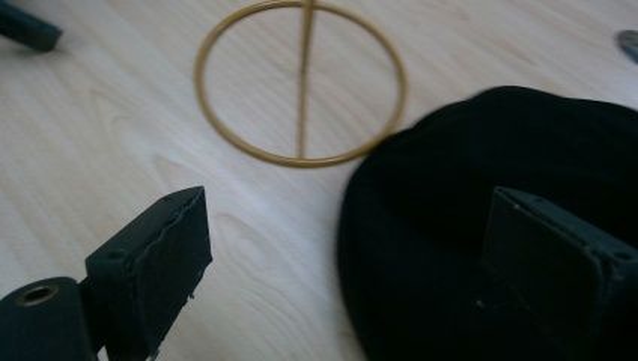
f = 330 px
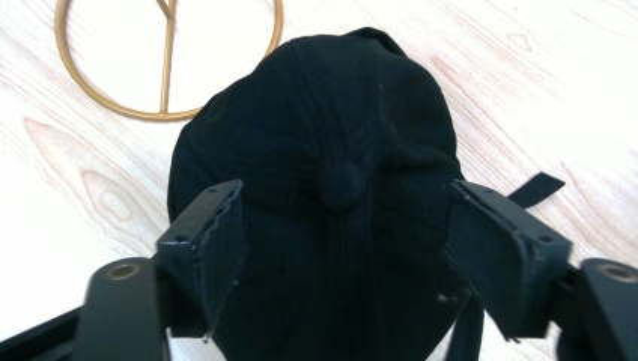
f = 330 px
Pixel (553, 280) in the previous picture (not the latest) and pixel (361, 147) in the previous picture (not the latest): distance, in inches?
6 inches
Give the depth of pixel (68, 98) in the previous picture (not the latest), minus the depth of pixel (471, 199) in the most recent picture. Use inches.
5 inches
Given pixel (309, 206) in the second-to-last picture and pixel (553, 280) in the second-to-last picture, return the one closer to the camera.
pixel (553, 280) in the second-to-last picture
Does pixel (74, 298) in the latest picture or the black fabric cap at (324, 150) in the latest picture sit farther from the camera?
pixel (74, 298) in the latest picture
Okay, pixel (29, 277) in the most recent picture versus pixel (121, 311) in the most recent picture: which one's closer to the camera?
pixel (121, 311) in the most recent picture
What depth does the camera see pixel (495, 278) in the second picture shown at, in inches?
3 inches
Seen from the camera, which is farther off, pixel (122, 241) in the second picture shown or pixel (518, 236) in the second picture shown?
pixel (122, 241) in the second picture shown
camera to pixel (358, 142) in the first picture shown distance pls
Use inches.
9 inches
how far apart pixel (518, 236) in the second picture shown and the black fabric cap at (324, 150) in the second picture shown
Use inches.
3 inches
